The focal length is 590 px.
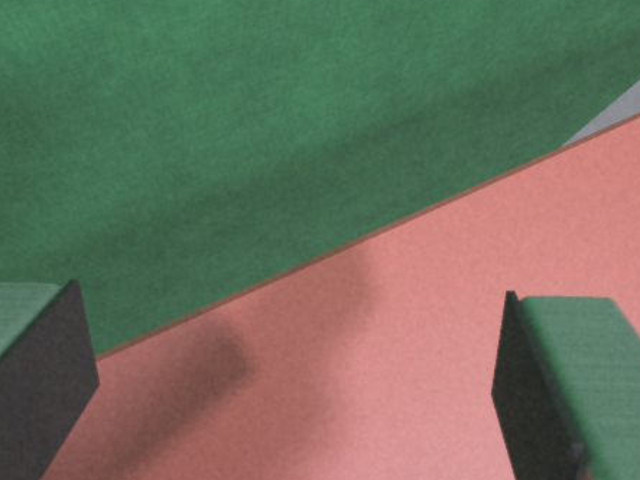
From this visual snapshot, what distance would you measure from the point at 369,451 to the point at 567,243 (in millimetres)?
80

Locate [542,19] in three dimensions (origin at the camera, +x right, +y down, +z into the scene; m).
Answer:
(0.206, -0.203, 0.527)

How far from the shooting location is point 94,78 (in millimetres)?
327

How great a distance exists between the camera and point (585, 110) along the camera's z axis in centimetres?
99.3

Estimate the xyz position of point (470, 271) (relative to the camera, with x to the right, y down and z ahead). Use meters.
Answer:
(0.041, 0.009, 0.159)

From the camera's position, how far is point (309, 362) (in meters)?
0.148

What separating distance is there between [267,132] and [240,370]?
0.367 metres

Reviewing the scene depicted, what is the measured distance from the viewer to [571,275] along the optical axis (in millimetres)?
161

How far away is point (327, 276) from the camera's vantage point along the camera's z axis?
15.4 centimetres

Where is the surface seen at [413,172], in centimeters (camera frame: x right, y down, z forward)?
(13.8, -9.8, 84.8)

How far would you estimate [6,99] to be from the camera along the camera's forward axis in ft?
1.022

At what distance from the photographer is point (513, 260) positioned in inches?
6.33

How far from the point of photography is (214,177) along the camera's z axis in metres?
0.530

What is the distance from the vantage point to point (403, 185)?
89.6cm
